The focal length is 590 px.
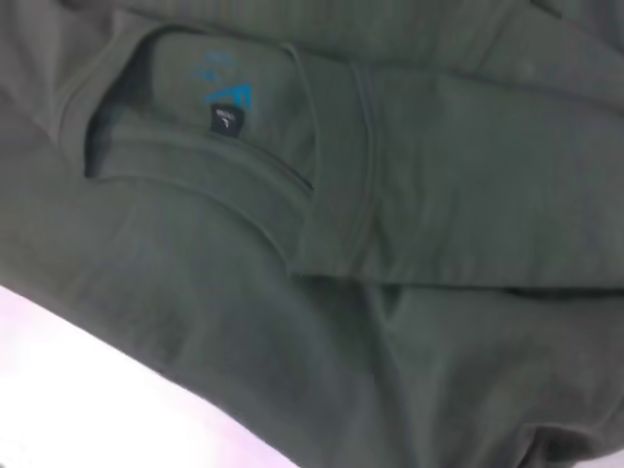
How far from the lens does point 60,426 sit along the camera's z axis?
1.086 ft

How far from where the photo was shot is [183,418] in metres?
0.294

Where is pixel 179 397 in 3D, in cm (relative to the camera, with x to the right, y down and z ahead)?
(-6.9, 8.0, 29.6)

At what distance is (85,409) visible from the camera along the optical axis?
32.4cm

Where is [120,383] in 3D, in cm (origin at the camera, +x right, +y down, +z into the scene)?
(-10.4, 7.7, 31.4)

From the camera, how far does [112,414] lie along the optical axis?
31.5cm

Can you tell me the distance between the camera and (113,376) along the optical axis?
317 millimetres

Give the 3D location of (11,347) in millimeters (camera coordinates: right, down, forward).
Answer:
(-183, 66, 355)

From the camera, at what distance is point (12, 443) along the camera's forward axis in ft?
1.145

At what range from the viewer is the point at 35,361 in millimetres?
345

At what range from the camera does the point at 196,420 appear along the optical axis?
29.0 cm

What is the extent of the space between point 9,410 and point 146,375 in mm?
110

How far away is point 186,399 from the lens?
0.295m

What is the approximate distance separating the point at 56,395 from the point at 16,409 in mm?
36
